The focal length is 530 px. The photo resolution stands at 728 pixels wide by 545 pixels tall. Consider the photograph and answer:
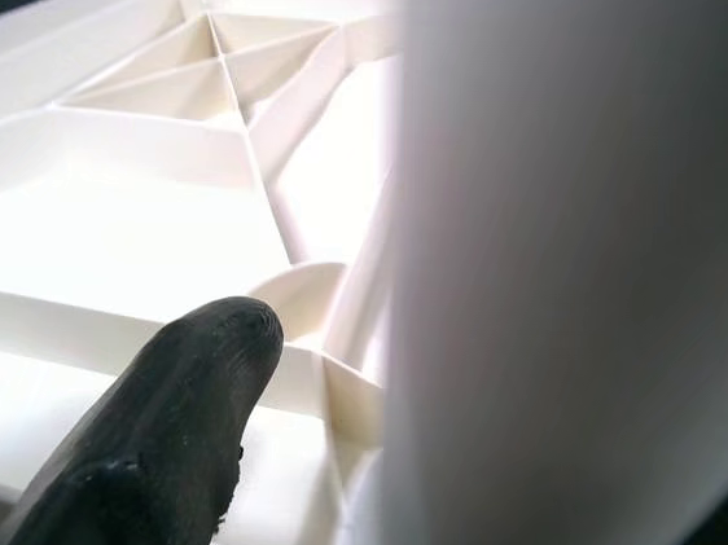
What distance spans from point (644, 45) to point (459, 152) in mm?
34

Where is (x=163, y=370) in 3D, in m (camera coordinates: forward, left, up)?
(0.070, 0.026, -0.013)

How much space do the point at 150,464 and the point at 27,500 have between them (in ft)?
0.068

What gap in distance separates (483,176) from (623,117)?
24 mm

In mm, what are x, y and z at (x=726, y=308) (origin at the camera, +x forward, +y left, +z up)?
(92, -65, -7)

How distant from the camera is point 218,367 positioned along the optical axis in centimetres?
7.4

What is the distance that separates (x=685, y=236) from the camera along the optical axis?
0.080 meters

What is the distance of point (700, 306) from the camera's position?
3.43 inches

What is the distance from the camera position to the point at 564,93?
0.079 metres

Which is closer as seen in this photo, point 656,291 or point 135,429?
point 135,429

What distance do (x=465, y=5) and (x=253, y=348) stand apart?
0.078 m

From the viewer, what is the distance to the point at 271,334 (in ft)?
0.314

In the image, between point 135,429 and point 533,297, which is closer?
point 135,429

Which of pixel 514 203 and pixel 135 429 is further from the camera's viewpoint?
pixel 514 203

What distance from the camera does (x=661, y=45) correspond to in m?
0.069

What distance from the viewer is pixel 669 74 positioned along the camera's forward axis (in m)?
0.069

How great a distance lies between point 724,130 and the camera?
6.7 centimetres

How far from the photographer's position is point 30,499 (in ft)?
0.218

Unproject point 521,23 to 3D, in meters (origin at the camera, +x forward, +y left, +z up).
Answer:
(0.087, -0.027, 0.042)

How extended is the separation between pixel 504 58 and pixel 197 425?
0.076 meters

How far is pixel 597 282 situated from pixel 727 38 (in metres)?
0.041
